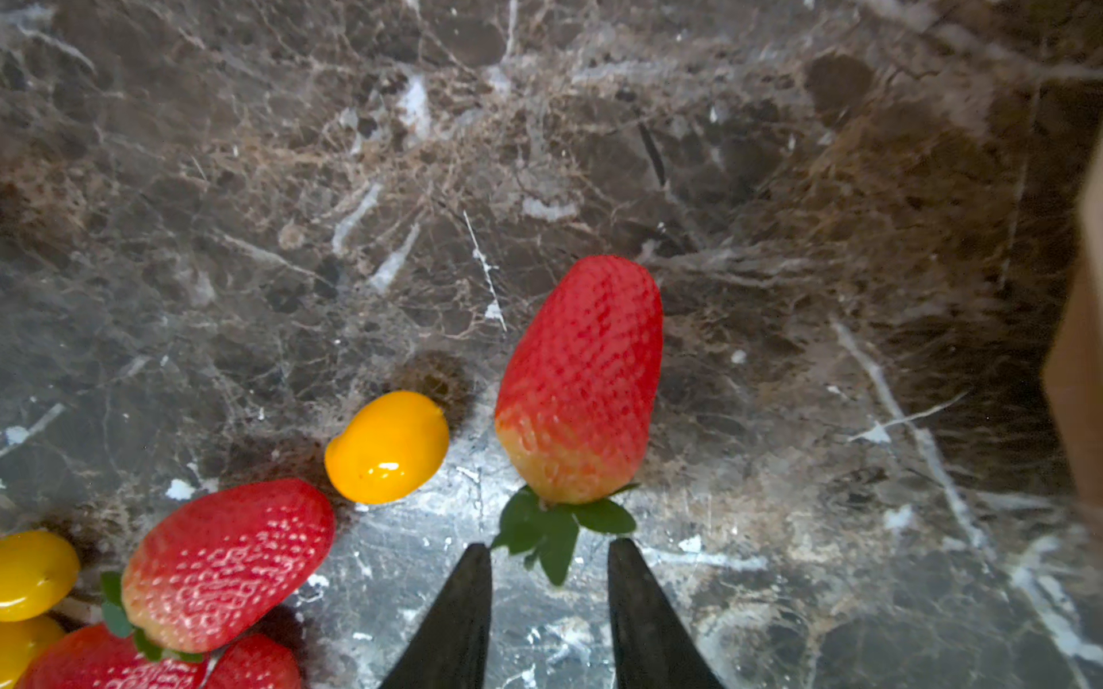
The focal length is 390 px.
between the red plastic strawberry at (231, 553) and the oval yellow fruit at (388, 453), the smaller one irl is the oval yellow fruit.
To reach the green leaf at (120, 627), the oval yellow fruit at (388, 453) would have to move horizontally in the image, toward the left.
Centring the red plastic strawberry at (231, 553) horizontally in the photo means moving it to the right.
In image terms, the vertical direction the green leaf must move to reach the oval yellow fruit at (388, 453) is up.
